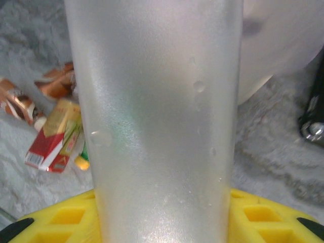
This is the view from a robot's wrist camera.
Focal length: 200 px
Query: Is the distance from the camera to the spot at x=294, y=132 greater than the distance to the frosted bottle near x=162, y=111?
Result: Yes.
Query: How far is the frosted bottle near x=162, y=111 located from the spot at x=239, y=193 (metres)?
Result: 0.050 m
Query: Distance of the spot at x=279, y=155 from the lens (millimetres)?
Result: 391 mm.
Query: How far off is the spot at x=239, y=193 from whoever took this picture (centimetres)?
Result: 8.2 cm from the camera.
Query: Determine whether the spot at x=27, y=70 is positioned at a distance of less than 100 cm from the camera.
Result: Yes.
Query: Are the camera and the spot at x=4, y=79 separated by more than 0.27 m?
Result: Yes.
